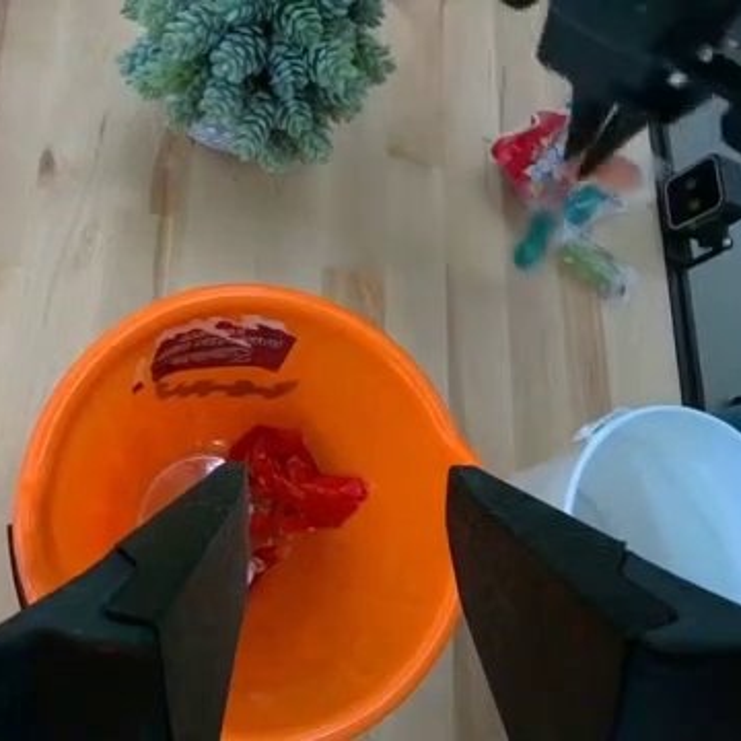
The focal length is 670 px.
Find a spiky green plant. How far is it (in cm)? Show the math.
Pixel: (264, 68)
Edge pixels: (132, 85), (371, 85)
Size in the image = 371 - 132 = 239 px
Actual size ≈ 12.3 cm
Distance from the camera = focal length × actual size / size in the image = 670 × 12.3 / 239 = 34.5 cm
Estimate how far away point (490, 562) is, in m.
0.09
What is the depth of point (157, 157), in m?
0.41
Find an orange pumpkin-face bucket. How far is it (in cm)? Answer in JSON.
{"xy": [231, 359], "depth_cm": 29.4}
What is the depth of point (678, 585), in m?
0.07
